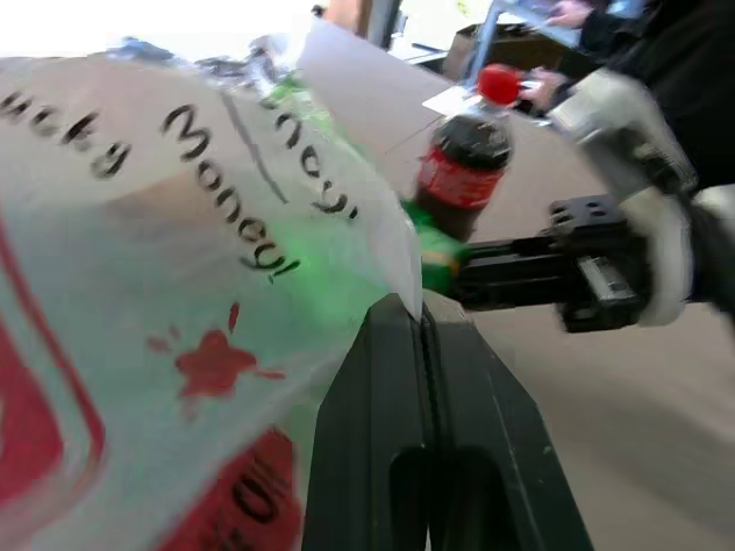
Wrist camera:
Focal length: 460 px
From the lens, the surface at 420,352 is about 7 centimetres away.
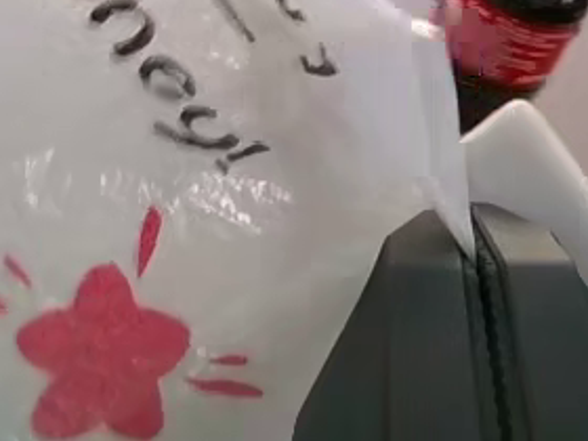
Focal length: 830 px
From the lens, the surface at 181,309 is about 11 centimetres away.
